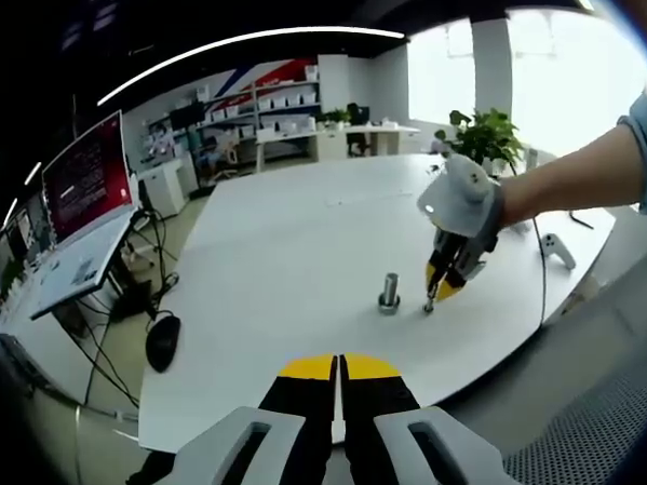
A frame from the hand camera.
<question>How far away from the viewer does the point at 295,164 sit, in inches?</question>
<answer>About 164.6 in</answer>
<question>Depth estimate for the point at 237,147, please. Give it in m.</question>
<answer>About 4.449 m</answer>
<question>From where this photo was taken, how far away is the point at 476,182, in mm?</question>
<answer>About 161 mm</answer>
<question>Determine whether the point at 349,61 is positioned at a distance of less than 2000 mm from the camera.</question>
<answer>No</answer>
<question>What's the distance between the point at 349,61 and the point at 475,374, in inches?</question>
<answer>About 242.1 in</answer>
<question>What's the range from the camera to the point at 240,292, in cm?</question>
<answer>About 41.0 cm</answer>
